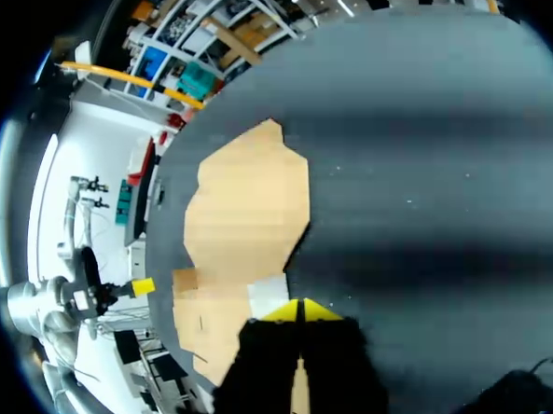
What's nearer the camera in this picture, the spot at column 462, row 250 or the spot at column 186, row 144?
the spot at column 462, row 250
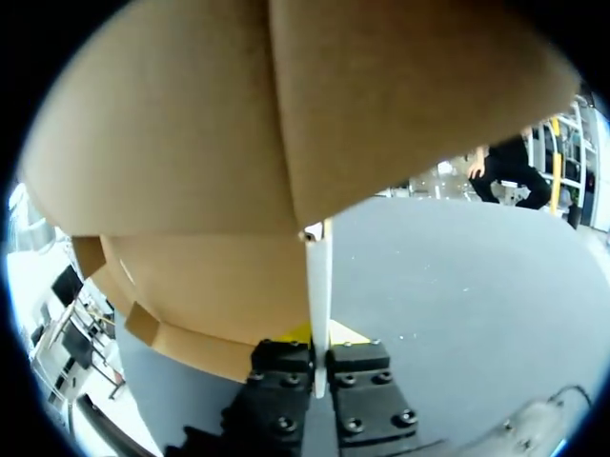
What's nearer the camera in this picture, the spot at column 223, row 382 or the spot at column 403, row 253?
the spot at column 223, row 382
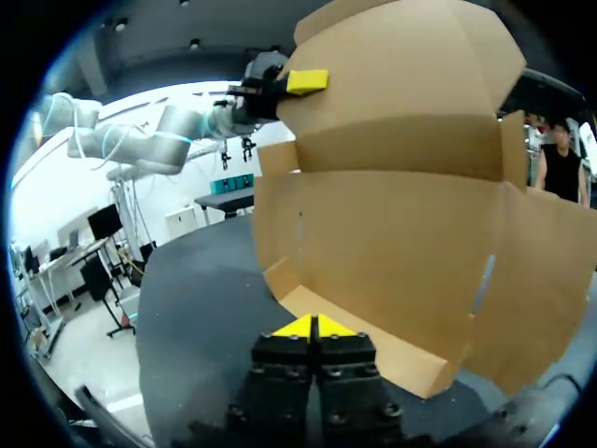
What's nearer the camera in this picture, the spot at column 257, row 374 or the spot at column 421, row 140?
the spot at column 257, row 374
